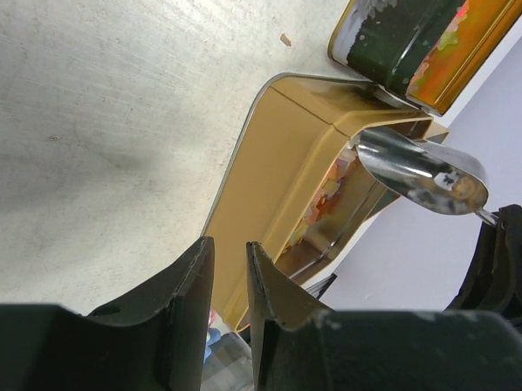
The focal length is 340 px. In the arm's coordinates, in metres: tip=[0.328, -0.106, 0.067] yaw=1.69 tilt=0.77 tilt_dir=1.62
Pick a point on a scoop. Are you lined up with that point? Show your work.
Scoop: at (422, 171)
Going straight down, the gripper lands at: (155, 178)
Offset right in the picture: about 0.135 m
Offset up in the picture: about -0.028 m (as if seen from straight overhead; perspective puts the point's pixel above the landing spot)
Picture right, in the arm's axes = (cos(yaw), sin(yaw)) = (cos(1.69), sin(1.69)) = (-0.119, 0.993)
Picture up, in the arm's axes = (-sin(yaw), cos(yaw)) = (-0.993, -0.119)
Move = offset right * picture right + offset up * picture up = 0.135 * (-0.119, 0.993) + (-0.028) * (-0.993, -0.119) = (0.012, 0.137) m
Goal = tip + move = (0.328, -0.106) + (0.012, 0.137) = (0.340, 0.031) m
Length of the move = sqrt(0.012^2 + 0.137^2) = 0.138 m
Lined up (within 0.02 m)? 0.138 >= 0.02, so no
